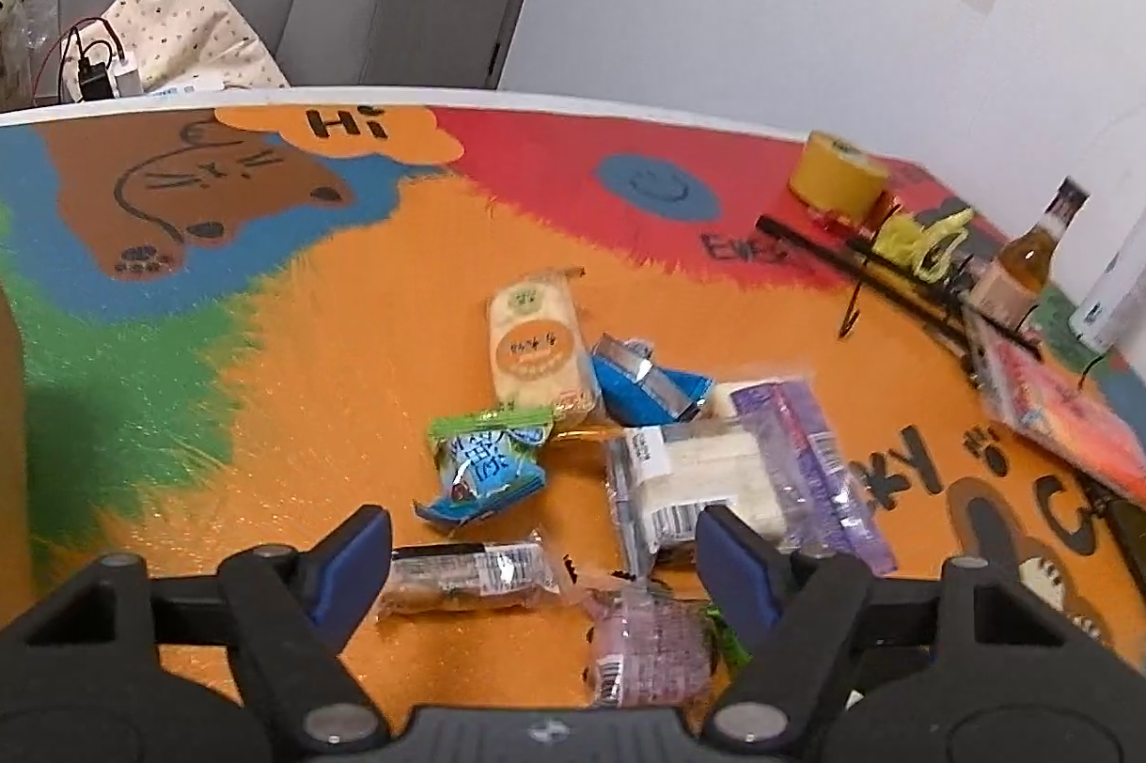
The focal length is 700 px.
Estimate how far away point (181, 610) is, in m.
0.088
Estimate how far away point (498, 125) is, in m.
0.502
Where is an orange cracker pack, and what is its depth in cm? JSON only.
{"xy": [540, 350], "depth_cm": 29.0}
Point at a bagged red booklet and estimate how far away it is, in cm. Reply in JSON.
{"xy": [1071, 420], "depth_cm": 40.5}
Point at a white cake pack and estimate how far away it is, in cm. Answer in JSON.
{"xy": [695, 476], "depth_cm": 25.3}
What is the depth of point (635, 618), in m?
0.211
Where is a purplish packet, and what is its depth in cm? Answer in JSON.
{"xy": [648, 641], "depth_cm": 20.6}
